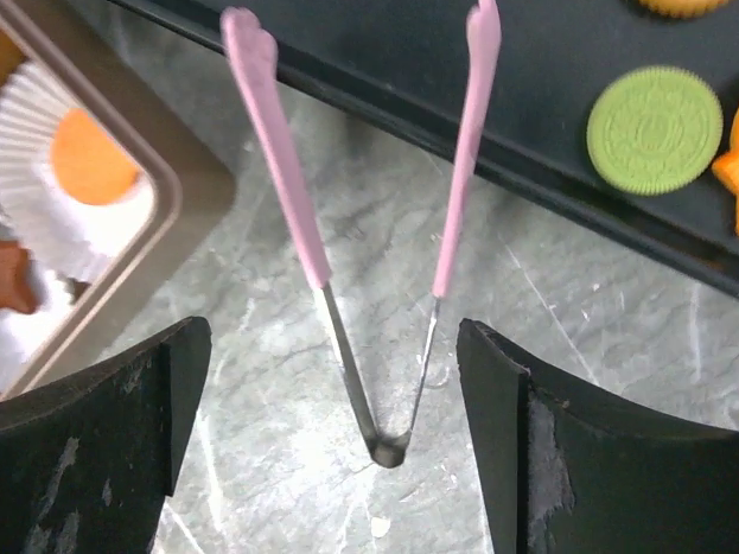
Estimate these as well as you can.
In the camera's view, shifting the gripper which way, left or right, would widen the sideways gap to the green round?

left

To keep clear of the green round, should the operator jog the gripper to the left or right, as seen in the camera image?

left

Because of the black tray at (x=553, y=56), which side of the frame is the safe lane, left or right?

left

